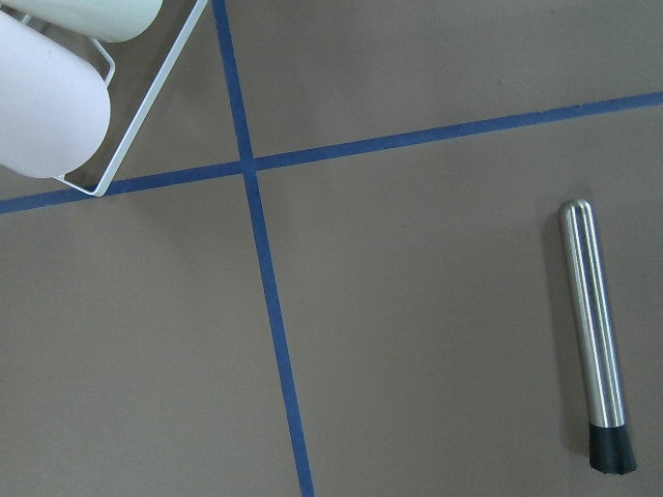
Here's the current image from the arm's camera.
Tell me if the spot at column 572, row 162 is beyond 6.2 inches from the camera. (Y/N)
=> Y
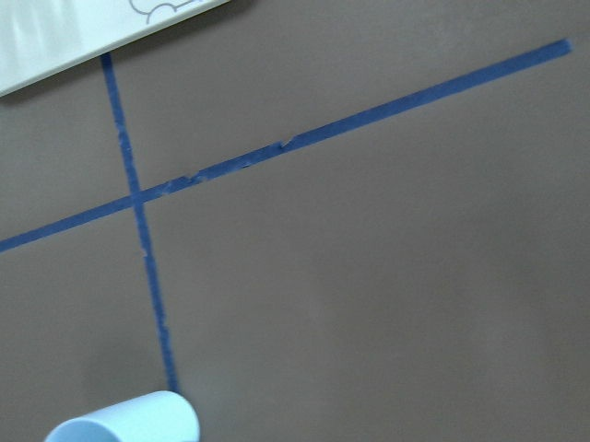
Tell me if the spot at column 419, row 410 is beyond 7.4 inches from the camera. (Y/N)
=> Y
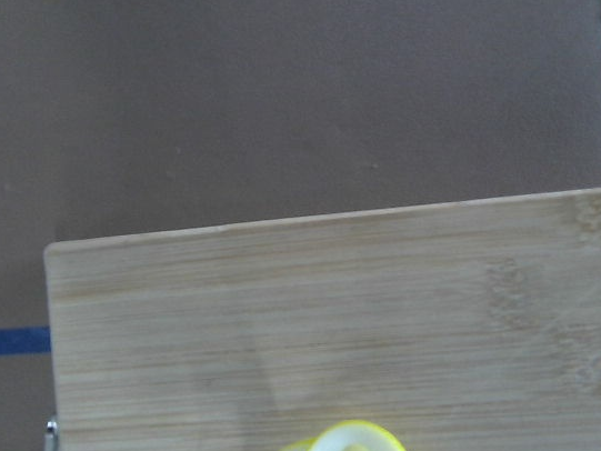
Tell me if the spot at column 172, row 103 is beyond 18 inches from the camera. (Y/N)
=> N
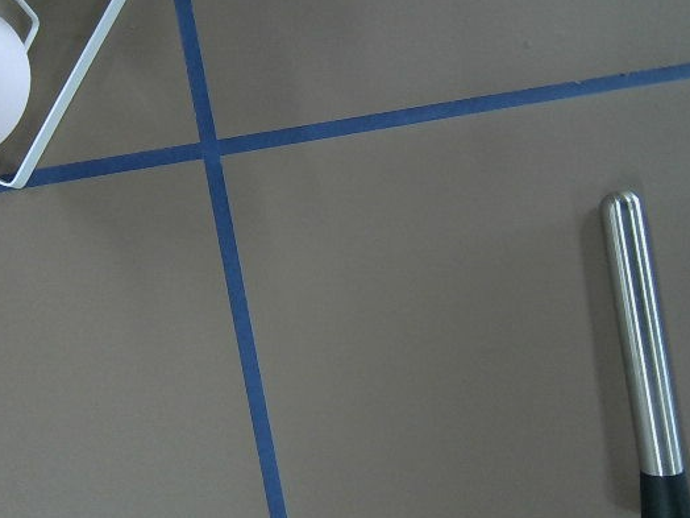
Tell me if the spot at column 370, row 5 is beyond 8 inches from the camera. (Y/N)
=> Y
